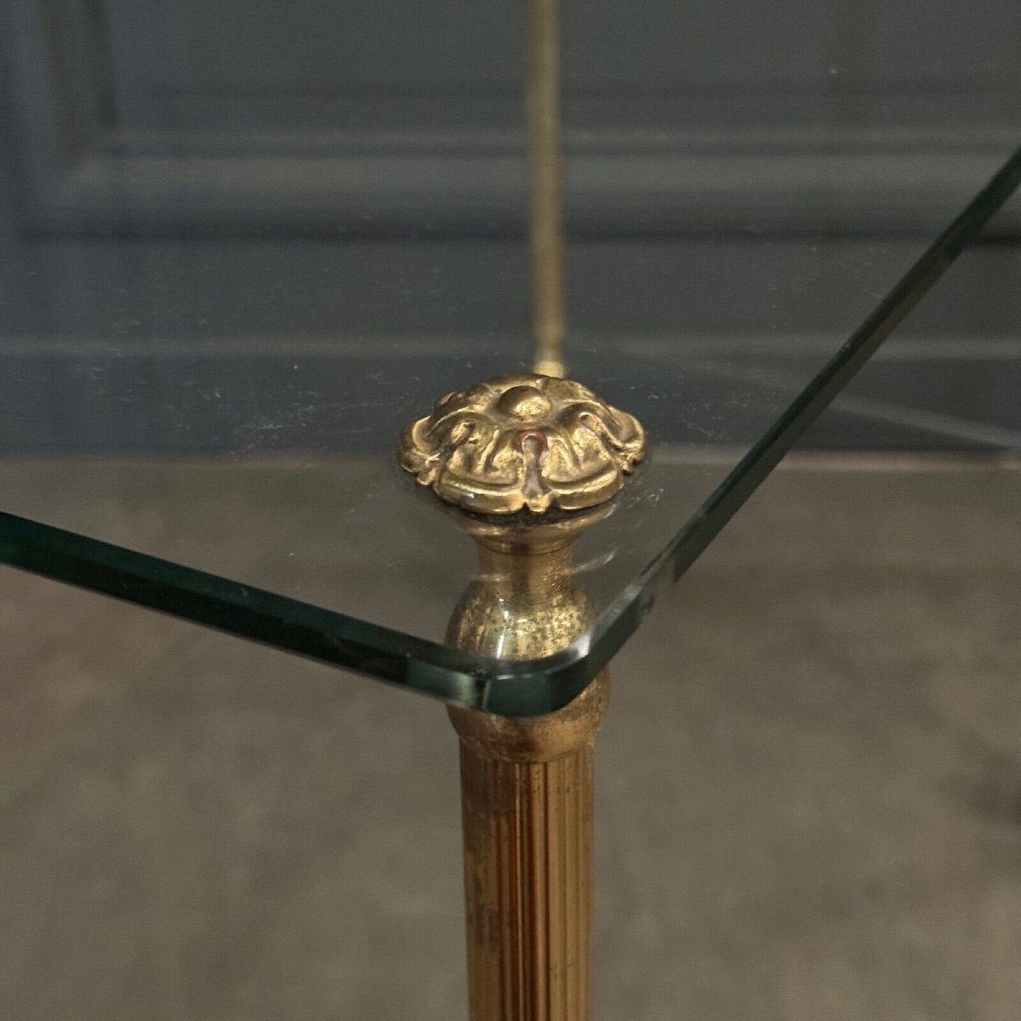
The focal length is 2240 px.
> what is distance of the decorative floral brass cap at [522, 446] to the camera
approx. 38 cm
